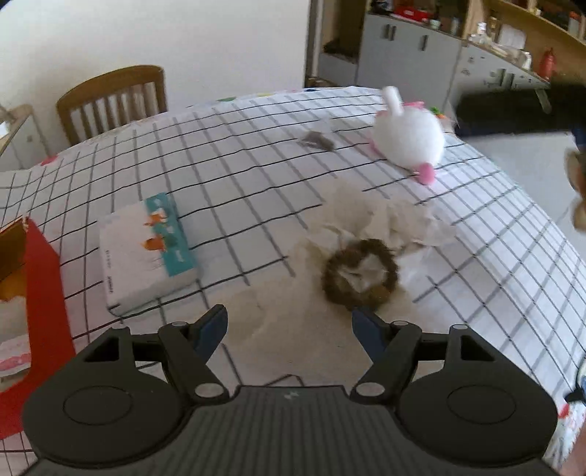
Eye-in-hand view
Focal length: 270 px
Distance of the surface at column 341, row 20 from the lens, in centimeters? 223.2 centimeters.
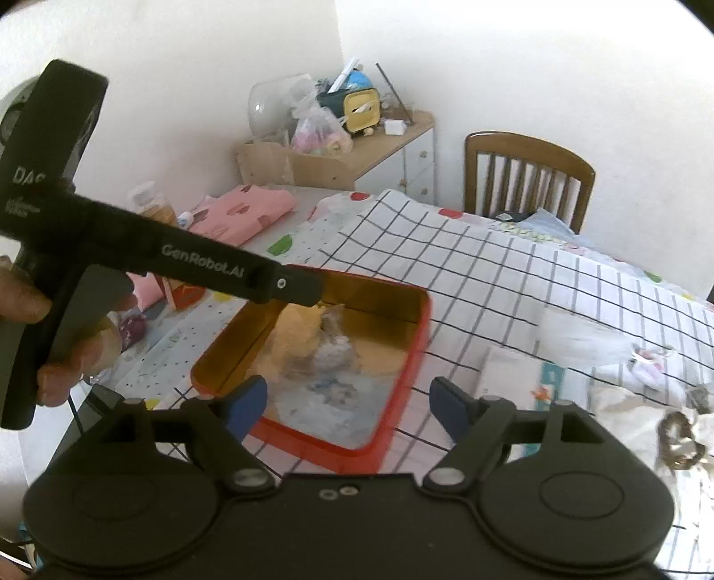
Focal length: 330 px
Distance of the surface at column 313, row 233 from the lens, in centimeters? 55.6 centimeters.
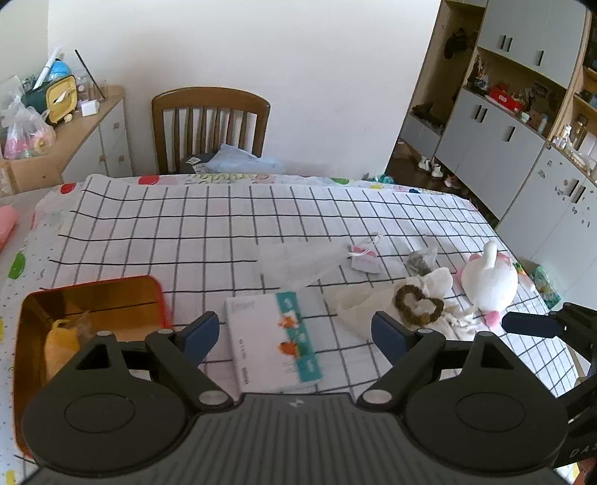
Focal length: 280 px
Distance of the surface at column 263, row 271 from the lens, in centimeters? 37.7 centimeters.
